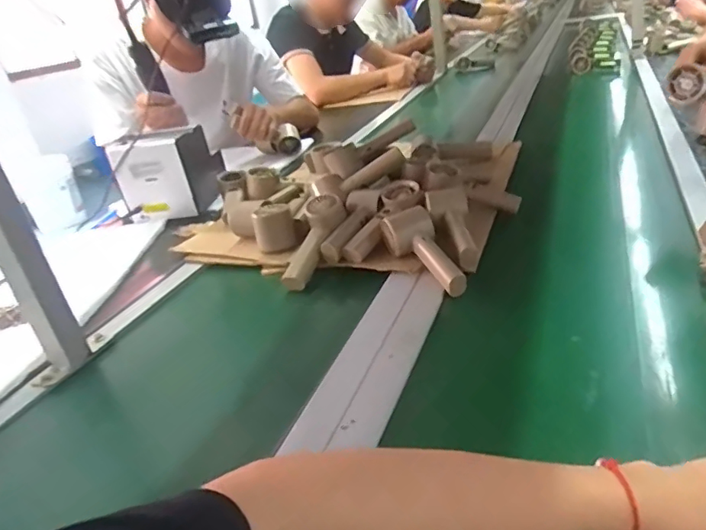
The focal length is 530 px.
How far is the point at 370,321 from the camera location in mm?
609

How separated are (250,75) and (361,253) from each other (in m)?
0.821

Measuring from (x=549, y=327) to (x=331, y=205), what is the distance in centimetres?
34.9

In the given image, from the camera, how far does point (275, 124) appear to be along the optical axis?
1.182 m

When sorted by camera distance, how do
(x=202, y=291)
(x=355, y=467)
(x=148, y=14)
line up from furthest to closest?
(x=148, y=14), (x=202, y=291), (x=355, y=467)

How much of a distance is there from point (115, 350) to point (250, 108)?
0.638 metres

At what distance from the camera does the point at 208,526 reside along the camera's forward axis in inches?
10.35

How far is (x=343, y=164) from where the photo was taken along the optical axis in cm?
85.4

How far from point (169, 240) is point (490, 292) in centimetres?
53.9

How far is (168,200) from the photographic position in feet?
3.149

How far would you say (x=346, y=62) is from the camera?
1880 millimetres

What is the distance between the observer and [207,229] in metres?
0.909

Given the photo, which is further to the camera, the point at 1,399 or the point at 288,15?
the point at 288,15

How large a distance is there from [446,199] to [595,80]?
108.6cm

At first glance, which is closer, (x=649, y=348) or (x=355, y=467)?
(x=355, y=467)

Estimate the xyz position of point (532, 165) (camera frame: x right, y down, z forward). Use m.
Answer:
(0.340, -0.189, 0.966)

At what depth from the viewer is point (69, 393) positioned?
608 mm

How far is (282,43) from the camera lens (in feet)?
6.127

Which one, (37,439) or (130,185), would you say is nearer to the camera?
(37,439)

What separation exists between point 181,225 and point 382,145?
36.6cm

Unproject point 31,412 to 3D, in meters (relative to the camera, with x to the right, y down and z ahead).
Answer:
(-0.320, 0.147, 0.592)

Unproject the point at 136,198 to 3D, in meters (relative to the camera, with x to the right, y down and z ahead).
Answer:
(-0.364, -0.114, 0.965)

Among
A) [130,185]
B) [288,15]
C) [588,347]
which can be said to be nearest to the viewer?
[588,347]
